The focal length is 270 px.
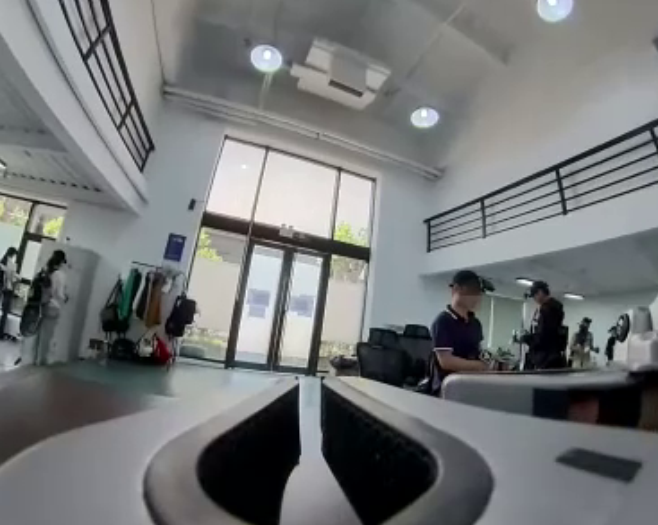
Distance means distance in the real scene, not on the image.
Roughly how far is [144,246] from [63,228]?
149.7cm

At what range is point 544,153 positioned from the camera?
3.526 meters

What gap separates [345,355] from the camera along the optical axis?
506.1 centimetres

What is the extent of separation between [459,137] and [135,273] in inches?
265.17

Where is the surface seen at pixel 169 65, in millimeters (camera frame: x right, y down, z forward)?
(-2715, -3402, 3502)

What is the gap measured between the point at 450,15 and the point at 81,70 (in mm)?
5221

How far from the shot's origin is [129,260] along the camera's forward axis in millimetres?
3701

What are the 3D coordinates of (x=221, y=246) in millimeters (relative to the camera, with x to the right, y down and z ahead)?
(-1956, -283, 4668)

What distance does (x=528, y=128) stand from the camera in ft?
12.381

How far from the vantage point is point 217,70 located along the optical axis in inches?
174.29

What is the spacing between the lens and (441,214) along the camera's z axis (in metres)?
5.517

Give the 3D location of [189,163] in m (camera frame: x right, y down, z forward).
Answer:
(-2.499, -1.763, 4.274)

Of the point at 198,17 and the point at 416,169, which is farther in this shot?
the point at 416,169

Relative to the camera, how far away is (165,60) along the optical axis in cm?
333.3

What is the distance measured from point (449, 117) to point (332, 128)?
279.6 cm

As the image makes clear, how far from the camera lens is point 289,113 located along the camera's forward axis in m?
4.891

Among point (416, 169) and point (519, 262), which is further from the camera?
point (416, 169)

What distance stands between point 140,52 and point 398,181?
5505 millimetres

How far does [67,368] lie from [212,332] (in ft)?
7.758

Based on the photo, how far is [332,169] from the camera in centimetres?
574.0
